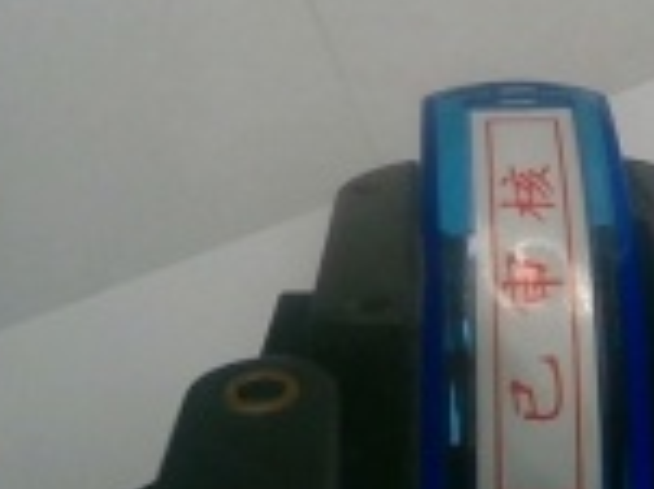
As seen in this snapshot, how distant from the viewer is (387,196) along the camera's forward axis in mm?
97

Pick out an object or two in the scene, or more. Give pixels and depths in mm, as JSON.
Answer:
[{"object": "red-lettered label", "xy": [539, 322], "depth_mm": 80}]

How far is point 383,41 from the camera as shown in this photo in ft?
0.603

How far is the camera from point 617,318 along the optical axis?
0.264 ft

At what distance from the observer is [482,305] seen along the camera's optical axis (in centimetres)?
8.1

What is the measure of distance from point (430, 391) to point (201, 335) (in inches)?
3.50

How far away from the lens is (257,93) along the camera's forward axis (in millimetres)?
184

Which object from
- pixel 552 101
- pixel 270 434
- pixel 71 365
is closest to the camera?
pixel 270 434

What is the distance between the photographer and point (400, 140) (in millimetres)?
174

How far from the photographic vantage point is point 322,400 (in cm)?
7.0

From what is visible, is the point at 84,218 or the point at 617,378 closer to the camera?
the point at 617,378

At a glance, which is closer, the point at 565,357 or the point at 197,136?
the point at 565,357

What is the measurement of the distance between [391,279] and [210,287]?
0.091 m

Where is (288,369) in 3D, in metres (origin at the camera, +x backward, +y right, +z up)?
(-0.074, -0.003, -0.010)

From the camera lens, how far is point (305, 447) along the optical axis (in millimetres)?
66

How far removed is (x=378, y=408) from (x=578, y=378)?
0.056 feet

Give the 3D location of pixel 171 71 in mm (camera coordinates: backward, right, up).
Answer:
(-189, -30, 34)

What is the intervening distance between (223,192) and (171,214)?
10 millimetres
